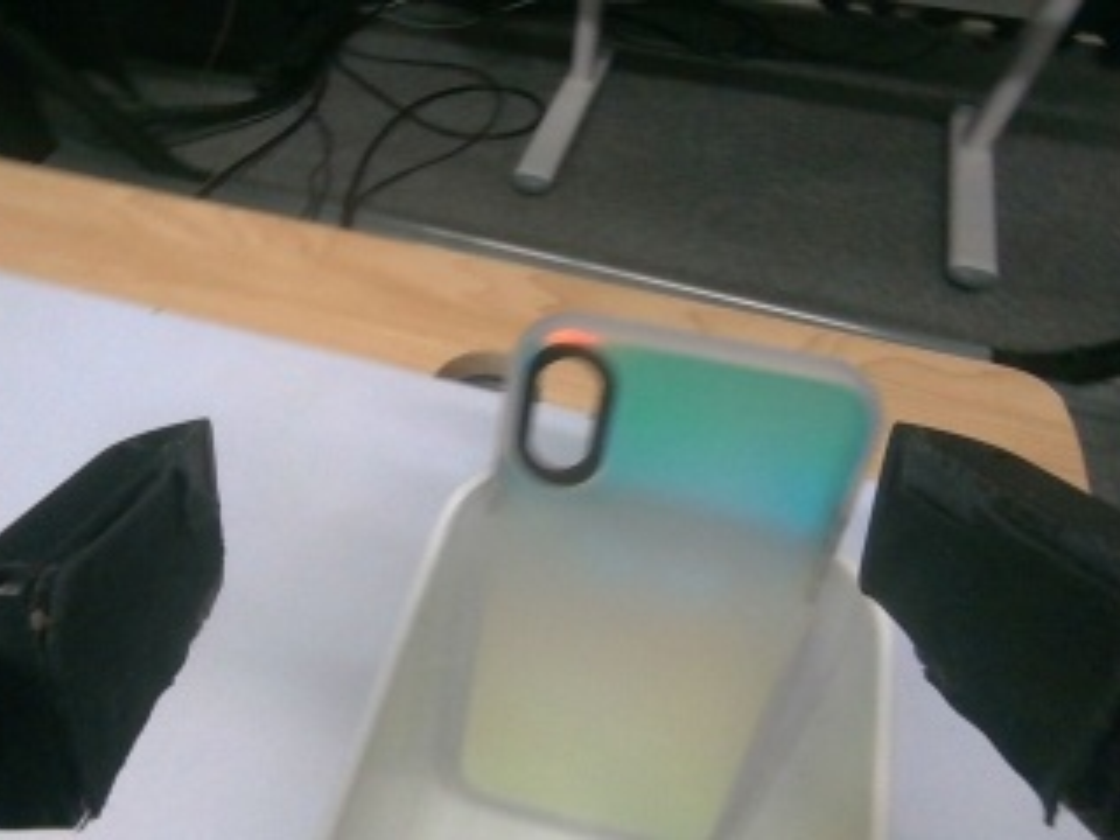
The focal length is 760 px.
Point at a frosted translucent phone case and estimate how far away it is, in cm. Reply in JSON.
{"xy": [628, 572], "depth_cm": 17.3}
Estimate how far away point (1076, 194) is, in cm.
136.2
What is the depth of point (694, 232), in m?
1.32
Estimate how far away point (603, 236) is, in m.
1.31
